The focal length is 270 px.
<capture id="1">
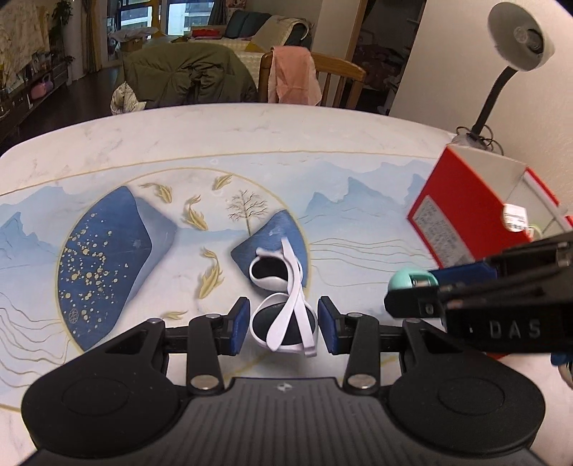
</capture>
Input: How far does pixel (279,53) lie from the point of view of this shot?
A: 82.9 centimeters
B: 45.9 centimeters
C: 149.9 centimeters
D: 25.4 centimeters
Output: A: 82.9 centimeters
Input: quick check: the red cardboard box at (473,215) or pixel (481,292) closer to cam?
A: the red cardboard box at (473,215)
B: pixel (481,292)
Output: B: pixel (481,292)
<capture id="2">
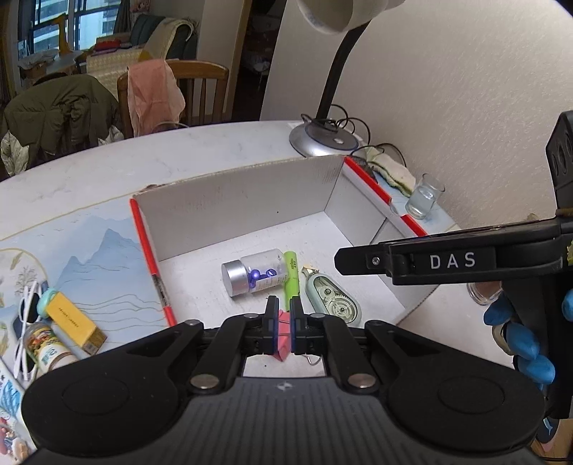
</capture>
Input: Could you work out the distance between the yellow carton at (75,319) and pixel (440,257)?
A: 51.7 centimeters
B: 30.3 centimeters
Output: B: 30.3 centimeters
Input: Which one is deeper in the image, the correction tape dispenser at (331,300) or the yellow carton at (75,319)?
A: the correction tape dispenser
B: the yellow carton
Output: A: the correction tape dispenser
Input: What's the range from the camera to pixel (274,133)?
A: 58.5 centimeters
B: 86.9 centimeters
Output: A: 58.5 centimeters
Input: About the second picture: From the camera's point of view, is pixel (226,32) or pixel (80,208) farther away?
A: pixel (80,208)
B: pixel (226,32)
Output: B: pixel (226,32)
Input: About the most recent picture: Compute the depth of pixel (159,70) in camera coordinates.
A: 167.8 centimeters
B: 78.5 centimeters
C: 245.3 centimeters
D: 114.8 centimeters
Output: B: 78.5 centimeters
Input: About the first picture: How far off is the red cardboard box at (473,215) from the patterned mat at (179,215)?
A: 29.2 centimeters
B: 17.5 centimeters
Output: A: 29.2 centimeters
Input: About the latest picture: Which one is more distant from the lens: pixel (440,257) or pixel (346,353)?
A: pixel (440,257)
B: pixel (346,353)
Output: A: pixel (440,257)
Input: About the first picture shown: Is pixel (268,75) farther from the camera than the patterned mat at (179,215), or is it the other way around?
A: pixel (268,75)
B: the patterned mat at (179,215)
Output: A: pixel (268,75)
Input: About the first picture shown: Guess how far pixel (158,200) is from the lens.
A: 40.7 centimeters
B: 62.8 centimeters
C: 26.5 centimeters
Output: C: 26.5 centimeters
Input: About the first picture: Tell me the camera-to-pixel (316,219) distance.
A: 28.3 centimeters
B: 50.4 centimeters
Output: A: 28.3 centimeters
